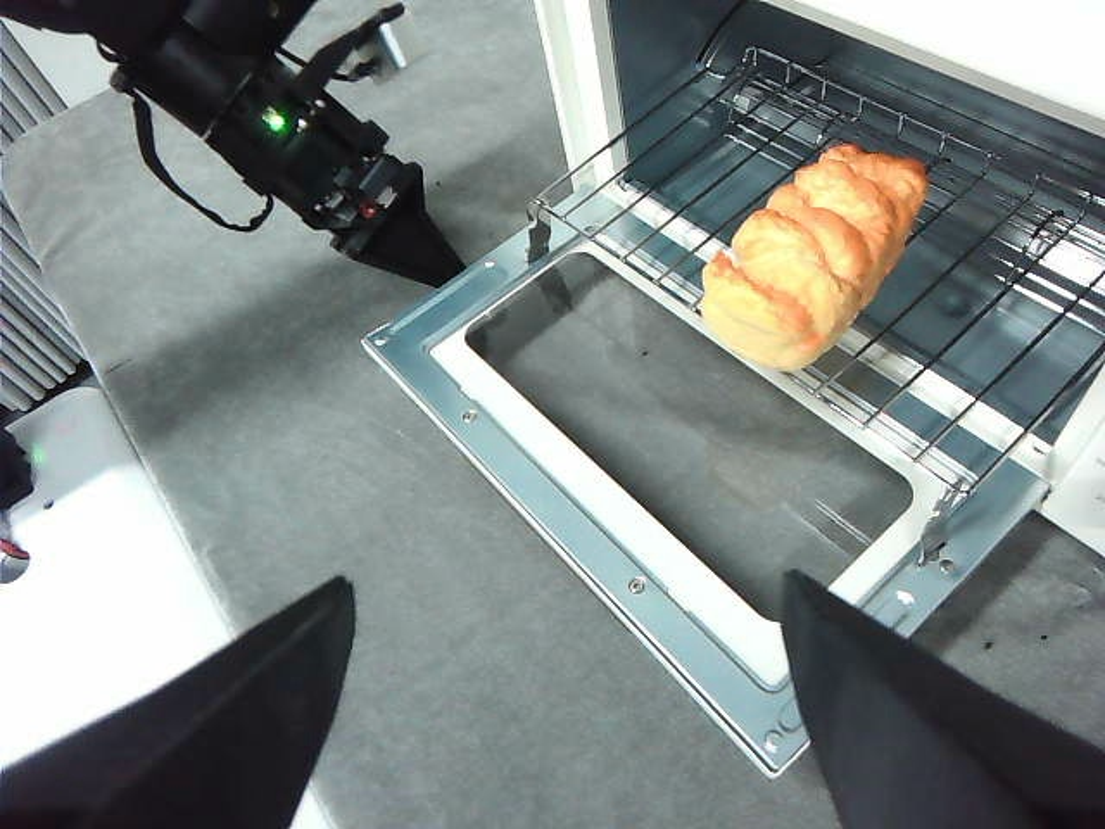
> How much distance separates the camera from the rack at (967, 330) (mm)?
Approx. 385 mm
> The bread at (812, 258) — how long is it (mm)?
Approx. 102 mm
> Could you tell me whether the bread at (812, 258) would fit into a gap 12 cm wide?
Yes
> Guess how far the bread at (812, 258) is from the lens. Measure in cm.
Approx. 29.6 cm
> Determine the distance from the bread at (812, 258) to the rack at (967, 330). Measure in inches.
Approx. 5.4 in
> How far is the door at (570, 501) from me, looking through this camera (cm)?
Approx. 37.2 cm
